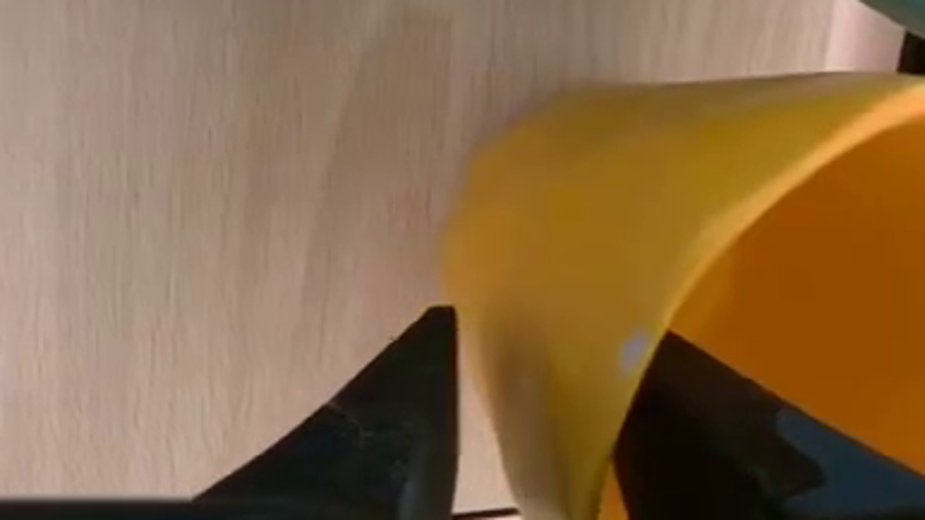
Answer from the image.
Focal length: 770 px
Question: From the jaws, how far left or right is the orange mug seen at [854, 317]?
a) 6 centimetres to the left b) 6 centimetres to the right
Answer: b

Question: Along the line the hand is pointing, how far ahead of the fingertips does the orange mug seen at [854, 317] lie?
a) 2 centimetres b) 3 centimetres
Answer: b

